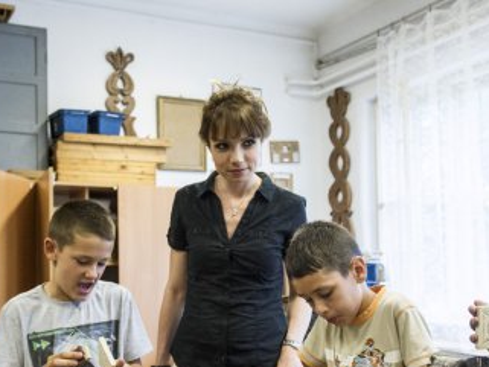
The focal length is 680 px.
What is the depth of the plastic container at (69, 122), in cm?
460.5
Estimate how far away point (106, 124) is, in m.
4.74
